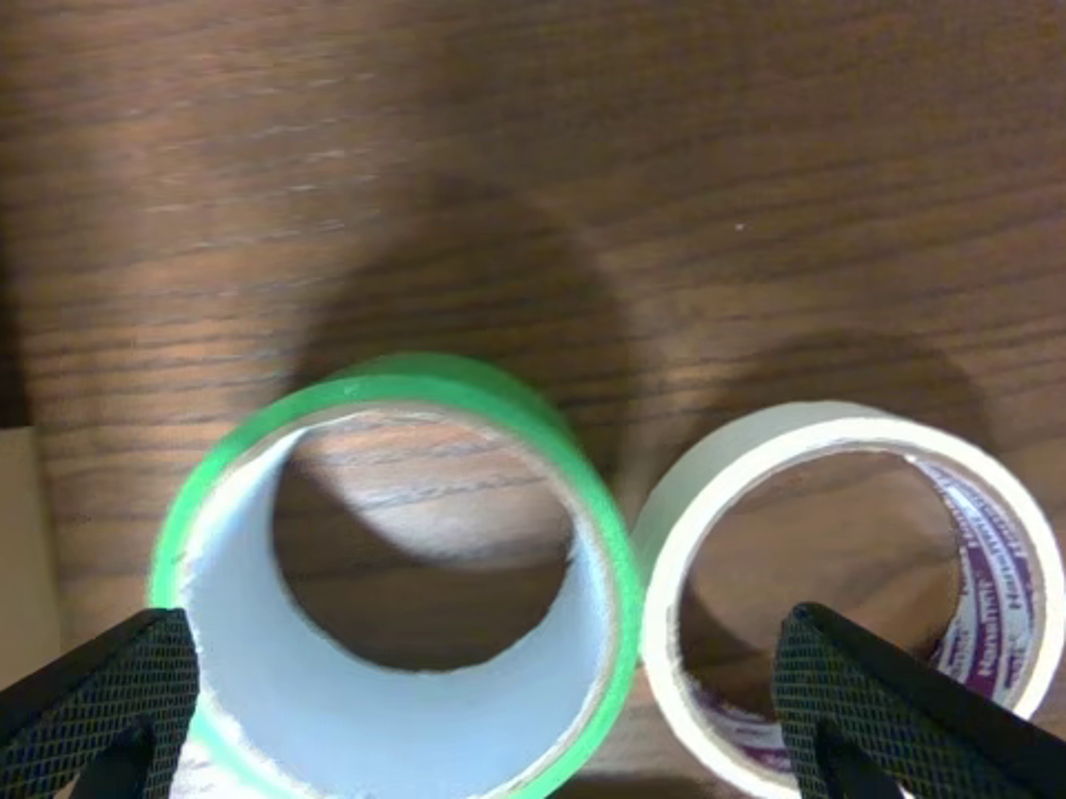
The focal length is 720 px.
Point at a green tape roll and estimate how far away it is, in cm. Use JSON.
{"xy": [325, 724], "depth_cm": 15.2}
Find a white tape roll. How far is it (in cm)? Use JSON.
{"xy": [1002, 642], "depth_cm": 16.1}
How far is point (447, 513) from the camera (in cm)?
17.8
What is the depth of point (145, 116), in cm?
16.6
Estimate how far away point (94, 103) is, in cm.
16.6
